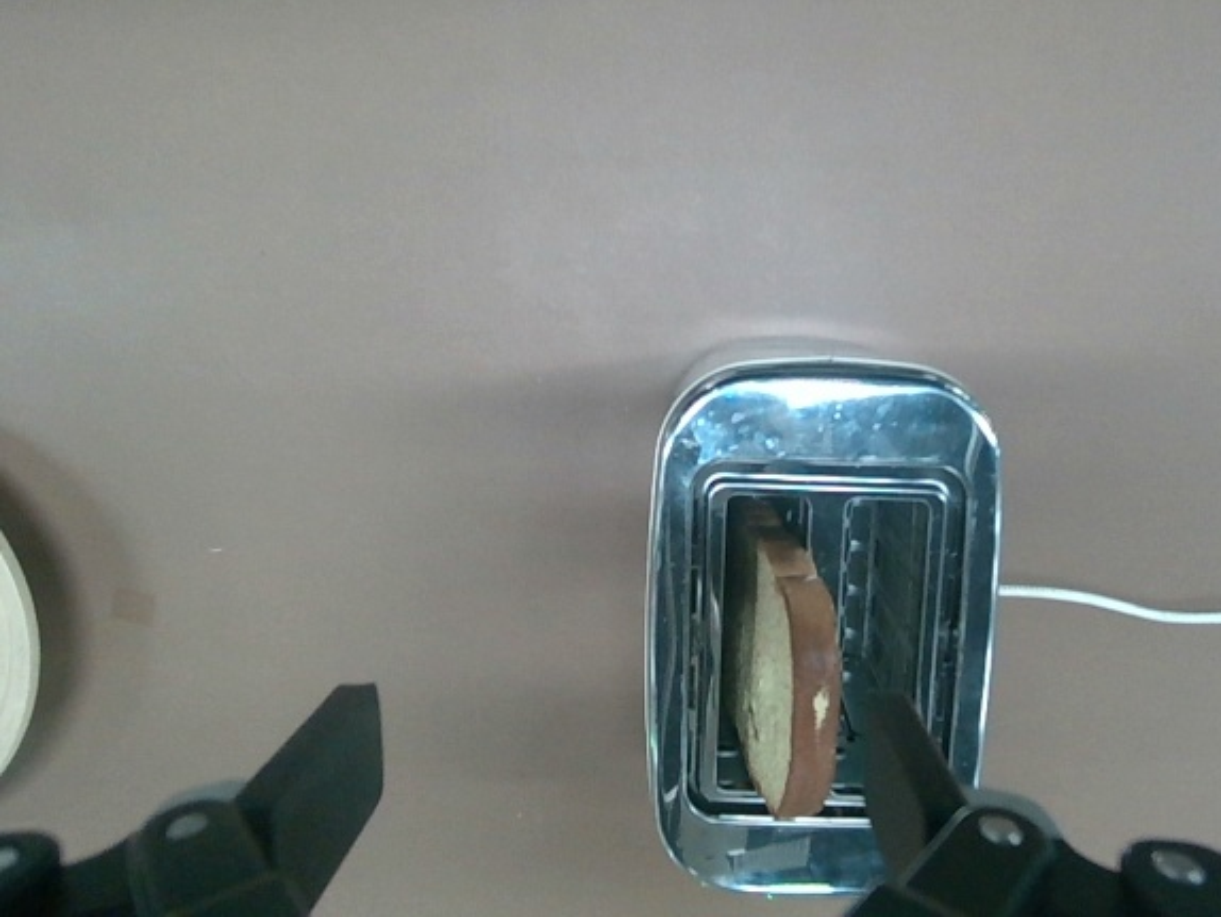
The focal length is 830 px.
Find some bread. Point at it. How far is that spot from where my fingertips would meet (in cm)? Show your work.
Where the fingertips would meet: pixel (632, 709), depth ≈ 16.4 cm
Bread: pixel (781, 656), depth ≈ 32.5 cm
Ahead = object depth − fingertip depth = 32.5 − 16.4 = 16.1 cm
Right of the fingertips ≈ 4.9 cm
Down from the fingertips ≈ 3.8 cm
Distance = √(ahead² + right² + down²) = √(16.1² + 4.9² + 3.8²) = 17.3 cm
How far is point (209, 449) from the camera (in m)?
0.55
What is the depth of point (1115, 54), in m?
0.50
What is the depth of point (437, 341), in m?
0.53
